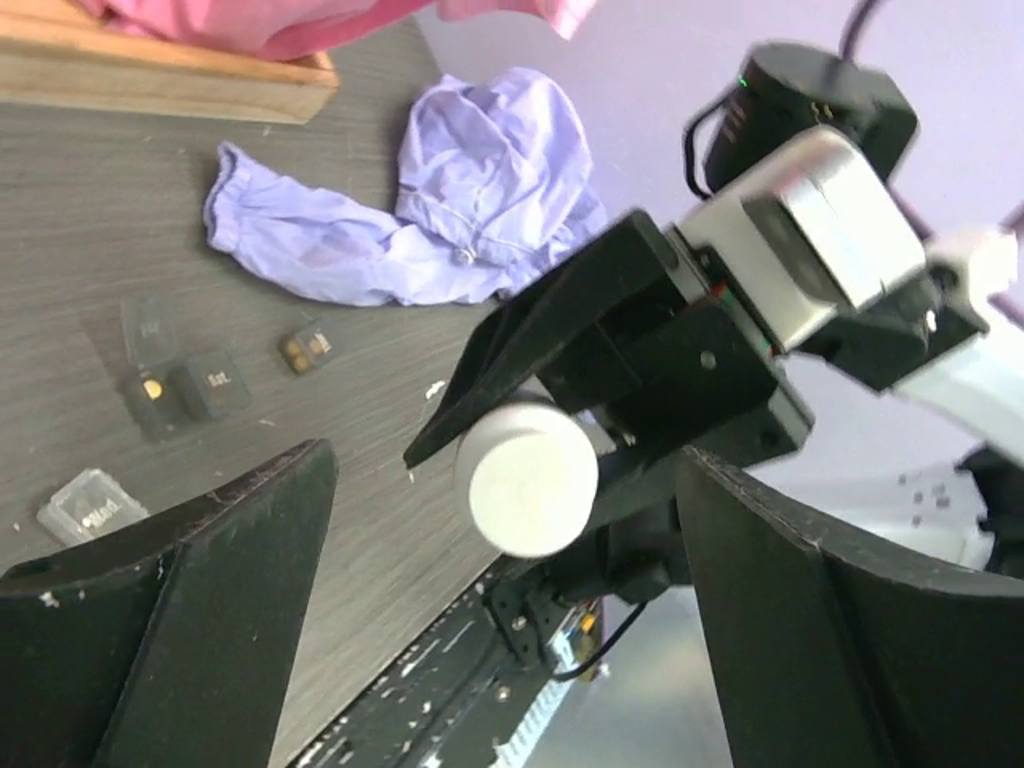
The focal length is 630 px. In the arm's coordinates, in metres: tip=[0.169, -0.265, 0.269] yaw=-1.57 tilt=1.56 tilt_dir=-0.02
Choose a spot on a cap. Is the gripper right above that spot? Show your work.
Cap: at (524, 460)
Where the gripper would land: (77, 651)
Offset right in the image ≈ 0.031 m
Offset up in the image ≈ 0.022 m
Image right, in the arm's axes = (cos(yaw), sin(yaw)) = (cos(-1.57), sin(-1.57)) = (0.001, -1.000)
Image up, in the arm's axes = (-sin(yaw), cos(yaw)) = (1.000, 0.001)
Move = offset right × image right + offset up × image up = 0.031 × (0.001, -1.000) + 0.022 × (1.000, 0.001) = (0.022, -0.031) m
New position = tip + move = (0.169, -0.265) + (0.022, -0.031) = (0.191, -0.296) m
Distance to move = √(0.022² + (-0.031)²) = 0.038 m
Lined up (within 0.02 m)? 0.038 ≥ 0.02, so no
